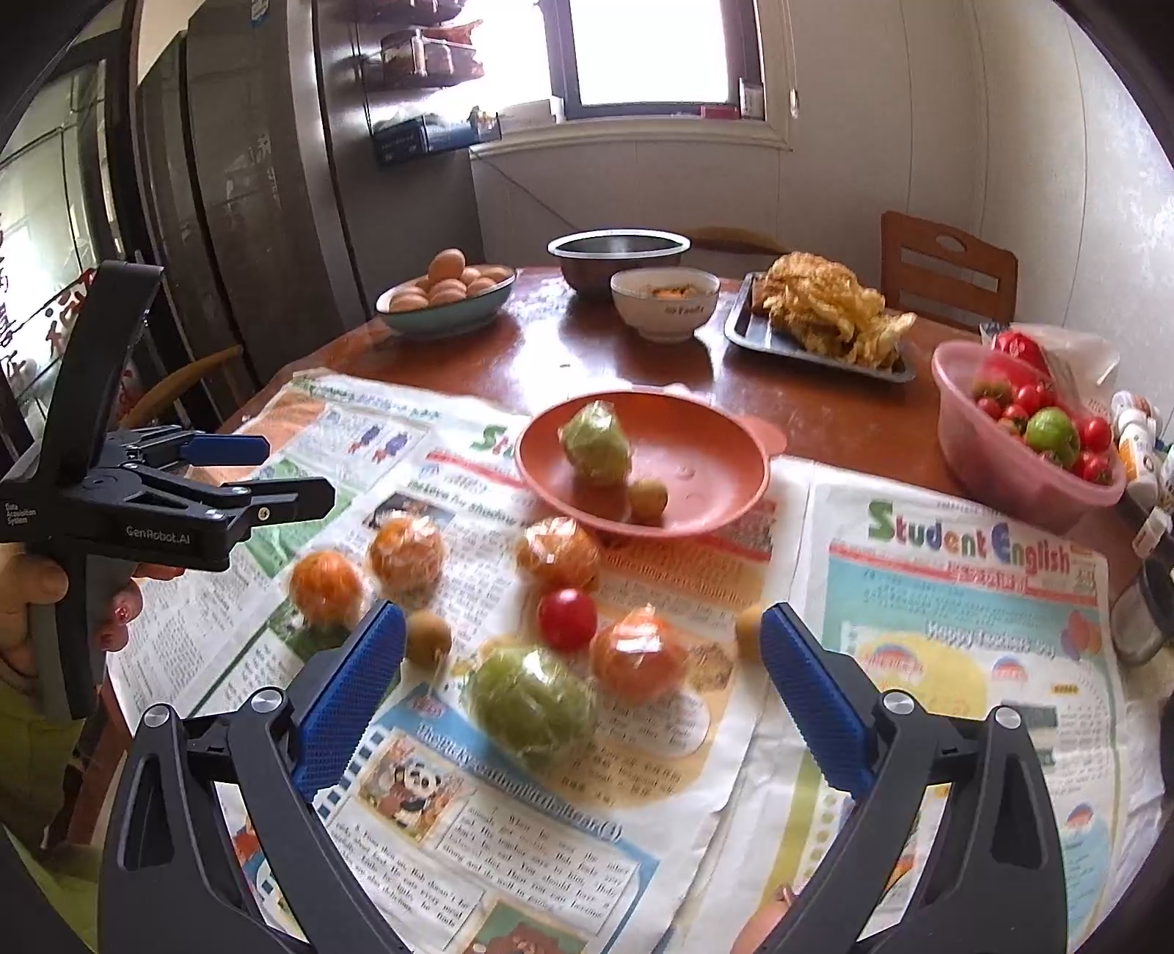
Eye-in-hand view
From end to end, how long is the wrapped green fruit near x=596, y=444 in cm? 5.1 cm
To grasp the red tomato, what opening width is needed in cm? 2.7 cm
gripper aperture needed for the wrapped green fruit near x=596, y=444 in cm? 3.5 cm
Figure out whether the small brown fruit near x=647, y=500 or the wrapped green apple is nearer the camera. the wrapped green apple
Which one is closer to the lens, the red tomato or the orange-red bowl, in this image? the red tomato
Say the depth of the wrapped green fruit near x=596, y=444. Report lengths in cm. 25.4 cm
